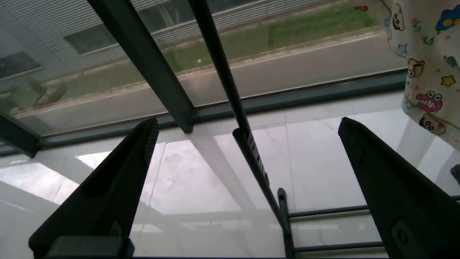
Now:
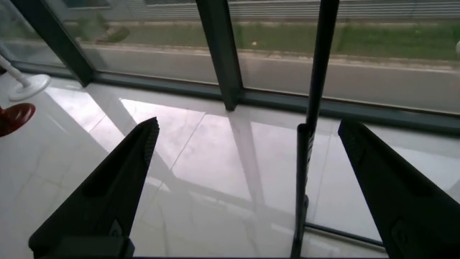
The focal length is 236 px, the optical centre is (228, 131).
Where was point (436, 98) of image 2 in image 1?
[364, 63]
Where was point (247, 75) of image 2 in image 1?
[195, 94]
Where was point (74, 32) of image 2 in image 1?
[5, 104]
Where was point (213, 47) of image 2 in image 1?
[149, 78]
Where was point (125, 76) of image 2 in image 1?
[77, 131]
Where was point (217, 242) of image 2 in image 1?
out of view
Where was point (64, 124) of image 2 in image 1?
[22, 202]
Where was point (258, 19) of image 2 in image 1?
[186, 39]
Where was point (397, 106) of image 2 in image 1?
[336, 79]
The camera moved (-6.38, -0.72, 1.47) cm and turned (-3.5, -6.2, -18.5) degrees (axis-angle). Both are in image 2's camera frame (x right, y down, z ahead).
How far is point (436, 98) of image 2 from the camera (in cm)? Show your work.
In image 1: (364, 63)
Lens distortion: small
Corrected for the turn = (364, 63) rotated by (3.5, 6.2, 18.5) degrees = (421, 97)
Shift in x = 421 - 436 = -15 px
Pixels from centre = 421 - 228 = 193 px
Depth = (focal length × move right - pixels from centre × move ahead) / shift = (236 × (-6.38) - 193 × 1.47) / (-15) = (-1505.68 - 283.71) / (-15) = -1789.39 / (-15) = 119.3 cm
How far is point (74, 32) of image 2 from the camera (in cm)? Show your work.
In image 1: (5, 104)
Lens distortion: small
Corrected for the turn = (5, 104) rotated by (3.5, 6.2, 18.5) degrees = (66, 32)
Shift in x = 66 - 74 = -8 px, too small to triangulate
Estimated depth ≈ 180.5 cm
